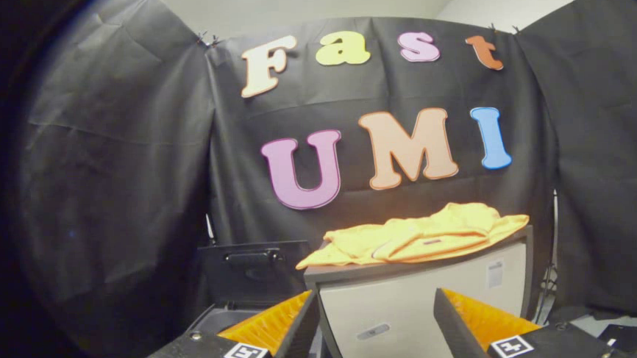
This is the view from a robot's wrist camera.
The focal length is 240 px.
Q1. Report the point-to-point distance between the washing machine near 251,286 and the grey cabinet near 410,337.
a) 22.5 centimetres b) 48.3 centimetres
A1. b

Q2. Of the spot at pixel 264,34 and the grey cabinet near 410,337, which is a longer way from the camera?
a) the spot at pixel 264,34 b) the grey cabinet near 410,337
A2. a

Q3. Is the yellow clothes near 421,234 farther from the camera than the washing machine near 251,286?
a) Yes b) No
A3. b

Q4. Using depth, how far is the yellow clothes near 421,234 from the spot at pixel 403,268?
a) 9.2 centimetres b) 30.1 centimetres c) 5.1 centimetres d) 16.7 centimetres
A4. a

Q5. The spot at pixel 327,179 is how far from the camera?
a) 84.8 centimetres b) 151.5 centimetres
A5. a

Q6. hey which is further back, the spot at pixel 337,345 or the spot at pixel 488,142
a) the spot at pixel 488,142 b) the spot at pixel 337,345
A6. a

Q7. distance from camera to the spot at pixel 294,295?
a) 85.8 centimetres b) 60.8 centimetres
A7. b

